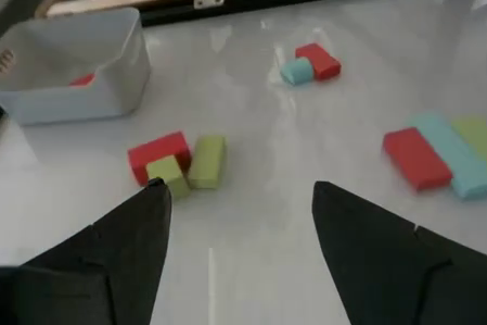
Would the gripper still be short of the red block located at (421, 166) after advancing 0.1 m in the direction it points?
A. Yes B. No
A

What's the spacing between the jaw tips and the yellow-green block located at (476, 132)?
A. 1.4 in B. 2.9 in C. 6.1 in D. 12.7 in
D

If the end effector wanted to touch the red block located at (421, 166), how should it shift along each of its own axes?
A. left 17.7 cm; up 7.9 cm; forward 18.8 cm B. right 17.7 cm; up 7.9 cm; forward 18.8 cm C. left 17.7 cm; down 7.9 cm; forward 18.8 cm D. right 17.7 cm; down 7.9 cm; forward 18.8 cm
D

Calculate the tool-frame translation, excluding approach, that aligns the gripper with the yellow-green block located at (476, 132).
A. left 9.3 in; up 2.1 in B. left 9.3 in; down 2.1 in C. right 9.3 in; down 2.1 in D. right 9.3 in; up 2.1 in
C

